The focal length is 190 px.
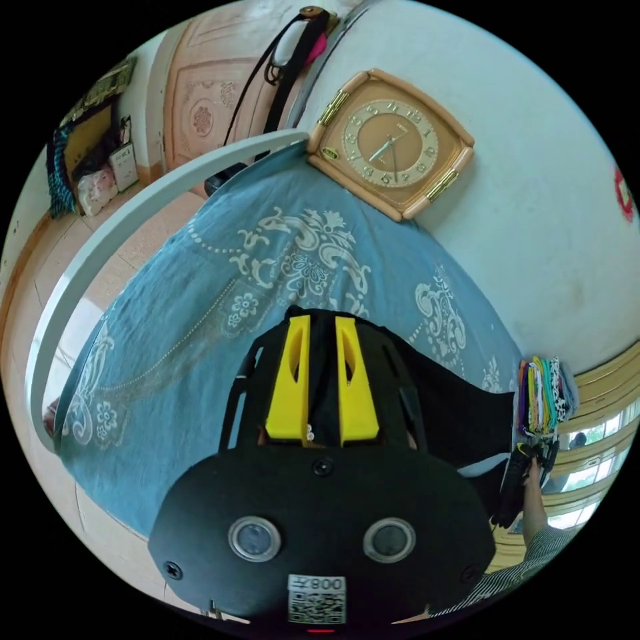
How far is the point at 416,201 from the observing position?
56.7cm

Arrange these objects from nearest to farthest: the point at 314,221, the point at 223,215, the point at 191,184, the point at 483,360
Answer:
the point at 191,184, the point at 223,215, the point at 314,221, the point at 483,360

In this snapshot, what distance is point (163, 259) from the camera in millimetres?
279

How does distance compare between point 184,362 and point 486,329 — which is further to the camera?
point 486,329

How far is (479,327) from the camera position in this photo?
70.3 cm

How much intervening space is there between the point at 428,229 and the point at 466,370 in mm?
653

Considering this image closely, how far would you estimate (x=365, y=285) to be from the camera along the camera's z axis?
1.557ft

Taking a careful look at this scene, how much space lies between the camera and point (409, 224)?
690mm

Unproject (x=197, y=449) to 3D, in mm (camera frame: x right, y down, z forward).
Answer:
(-201, 198, 219)

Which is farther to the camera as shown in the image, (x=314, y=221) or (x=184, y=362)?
(x=314, y=221)

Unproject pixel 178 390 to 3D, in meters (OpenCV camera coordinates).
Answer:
(-0.233, 0.104, 0.238)

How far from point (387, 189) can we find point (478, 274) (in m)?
0.678

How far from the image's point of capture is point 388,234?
1.949ft

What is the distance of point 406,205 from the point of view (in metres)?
0.598

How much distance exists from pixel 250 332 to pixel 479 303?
3.454 feet

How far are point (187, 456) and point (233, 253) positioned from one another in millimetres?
386

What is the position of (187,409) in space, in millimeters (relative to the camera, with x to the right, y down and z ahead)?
(-217, 134, 235)

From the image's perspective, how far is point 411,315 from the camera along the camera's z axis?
1.702 ft

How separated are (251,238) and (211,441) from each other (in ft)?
1.327

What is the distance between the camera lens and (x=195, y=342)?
27.4 centimetres

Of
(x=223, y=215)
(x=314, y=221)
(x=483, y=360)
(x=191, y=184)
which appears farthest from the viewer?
(x=483, y=360)

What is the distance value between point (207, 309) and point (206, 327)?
0.106 ft

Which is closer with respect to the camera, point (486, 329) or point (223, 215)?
point (223, 215)
